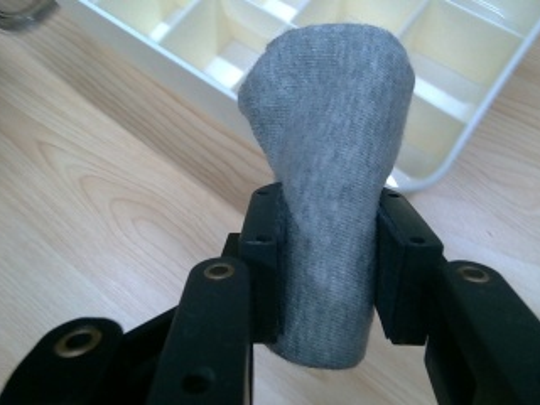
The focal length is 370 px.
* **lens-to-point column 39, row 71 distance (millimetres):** 290
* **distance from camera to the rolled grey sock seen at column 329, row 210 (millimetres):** 81
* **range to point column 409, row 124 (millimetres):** 212
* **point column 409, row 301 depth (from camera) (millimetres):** 73
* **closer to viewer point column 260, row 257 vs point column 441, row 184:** point column 260, row 257
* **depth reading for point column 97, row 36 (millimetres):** 271
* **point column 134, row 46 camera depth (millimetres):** 210
